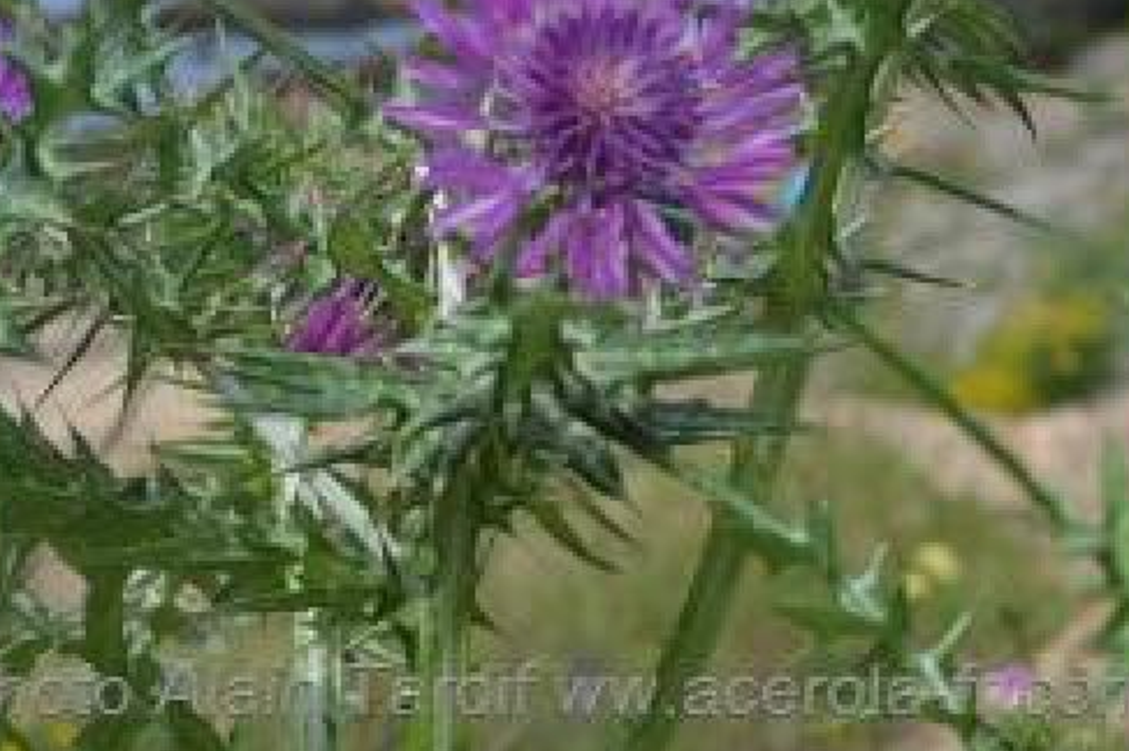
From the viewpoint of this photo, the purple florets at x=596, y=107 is 47.3 centimetres away.
